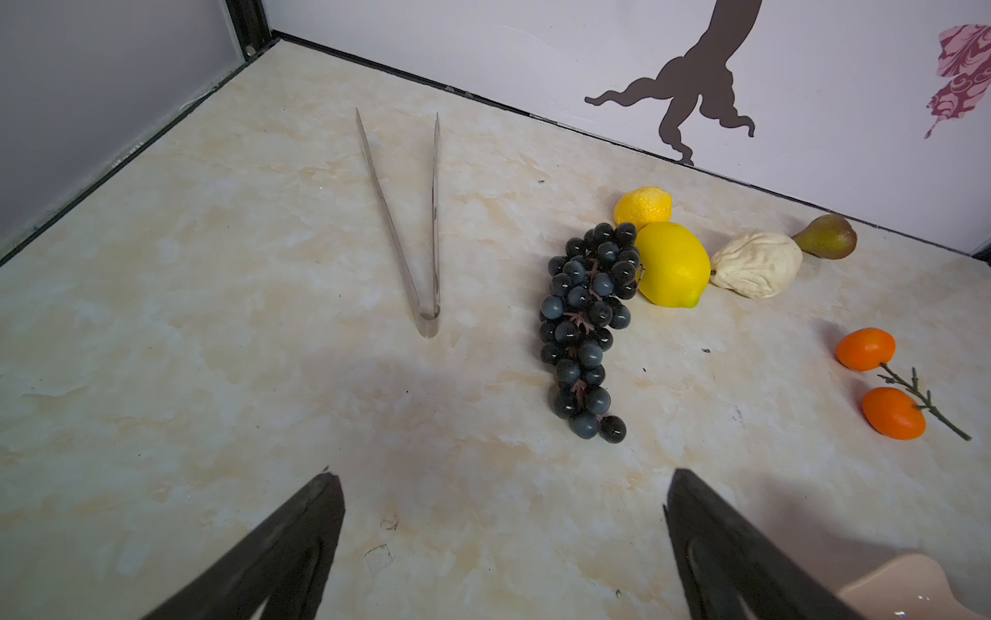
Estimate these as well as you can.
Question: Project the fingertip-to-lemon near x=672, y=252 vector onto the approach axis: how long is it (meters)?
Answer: 0.222 m

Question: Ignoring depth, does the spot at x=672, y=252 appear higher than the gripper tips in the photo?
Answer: yes

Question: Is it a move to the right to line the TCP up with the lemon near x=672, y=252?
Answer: yes

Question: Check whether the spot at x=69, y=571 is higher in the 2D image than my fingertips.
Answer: no

